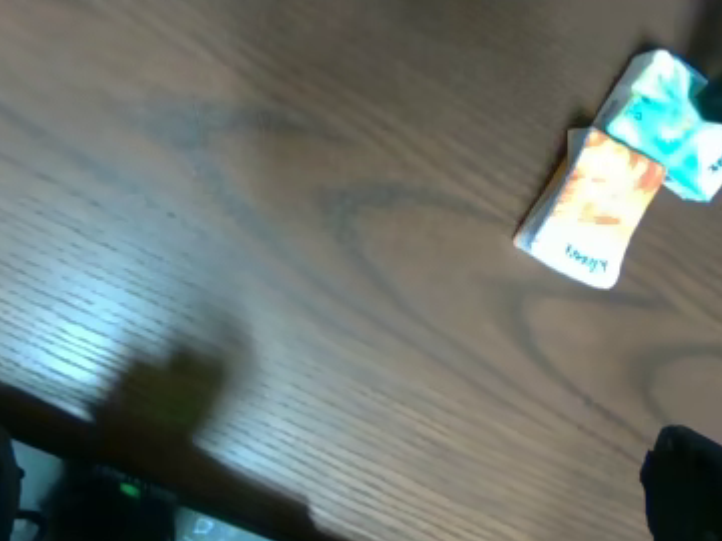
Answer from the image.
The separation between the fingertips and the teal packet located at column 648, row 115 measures 0.316 metres.
